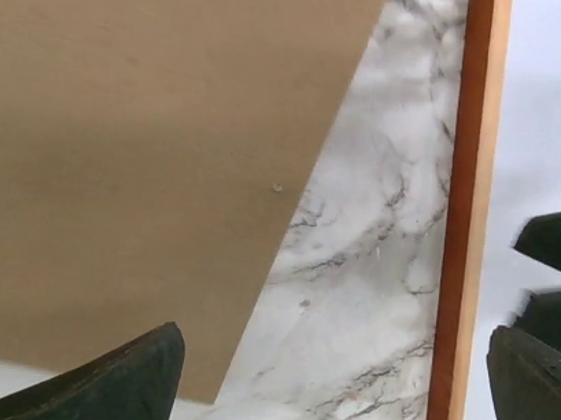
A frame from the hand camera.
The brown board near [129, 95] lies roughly 5.1 inches from the fingertips.
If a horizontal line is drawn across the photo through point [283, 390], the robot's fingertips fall above it.
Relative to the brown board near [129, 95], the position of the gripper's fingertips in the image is lower.
